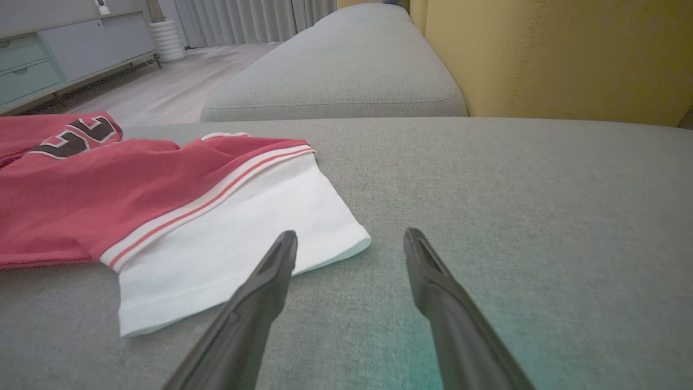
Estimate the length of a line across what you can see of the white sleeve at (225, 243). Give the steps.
True size ≈ 13.7 cm
Edge pixels: (118, 284), (341, 199)
Size in the image = √((341 - 118)² + (284 - 199)²) = 239 px
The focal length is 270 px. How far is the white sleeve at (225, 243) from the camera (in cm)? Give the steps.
Distance from the camera = focal length × true size / size in the image = 270 × 13.7 / 239 = 15.5 cm
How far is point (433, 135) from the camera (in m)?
0.267
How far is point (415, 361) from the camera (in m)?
0.112
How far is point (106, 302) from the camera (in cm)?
14.3
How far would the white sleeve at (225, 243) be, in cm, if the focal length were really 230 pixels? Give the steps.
Distance from the camera = focal length × true size / size in the image = 230 × 13.7 / 239 = 13.2 cm
